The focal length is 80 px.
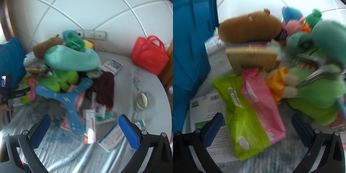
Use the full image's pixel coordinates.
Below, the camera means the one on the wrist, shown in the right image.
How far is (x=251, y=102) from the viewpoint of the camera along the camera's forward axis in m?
0.131

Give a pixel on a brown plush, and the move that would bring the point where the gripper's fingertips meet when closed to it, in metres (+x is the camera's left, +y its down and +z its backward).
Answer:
(248, 29), offset (0.035, -0.270, -0.140)

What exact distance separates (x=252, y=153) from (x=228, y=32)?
396 millimetres

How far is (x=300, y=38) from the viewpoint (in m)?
0.184

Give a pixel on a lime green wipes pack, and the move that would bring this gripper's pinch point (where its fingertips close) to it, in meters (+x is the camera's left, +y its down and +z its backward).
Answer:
[243,114], offset (0.018, 0.002, 0.013)

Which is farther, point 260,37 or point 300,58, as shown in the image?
point 260,37

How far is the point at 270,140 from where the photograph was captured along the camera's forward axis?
0.110 meters

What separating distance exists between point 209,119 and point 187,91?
0.253ft

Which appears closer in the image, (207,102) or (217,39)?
(207,102)

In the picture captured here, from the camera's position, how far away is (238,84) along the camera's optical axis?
5.68 inches

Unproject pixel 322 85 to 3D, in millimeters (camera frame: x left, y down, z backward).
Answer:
(-104, -2, -105)

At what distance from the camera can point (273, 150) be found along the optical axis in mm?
125

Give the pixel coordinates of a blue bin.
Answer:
[177, 60]

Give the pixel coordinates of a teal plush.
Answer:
[330,42]

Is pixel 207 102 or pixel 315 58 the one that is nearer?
pixel 315 58

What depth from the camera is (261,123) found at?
0.120 m

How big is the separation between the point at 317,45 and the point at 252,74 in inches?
6.36

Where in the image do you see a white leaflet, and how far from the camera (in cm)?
(210, 106), 15.5 cm

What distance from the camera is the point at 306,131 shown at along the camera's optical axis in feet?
0.211

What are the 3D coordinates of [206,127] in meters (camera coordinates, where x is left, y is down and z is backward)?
(0.056, 0.043, -0.065)

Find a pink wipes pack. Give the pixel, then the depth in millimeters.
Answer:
(263,103), 130 millimeters

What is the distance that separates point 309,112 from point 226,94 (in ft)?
0.525

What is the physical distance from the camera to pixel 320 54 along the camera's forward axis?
0.136m
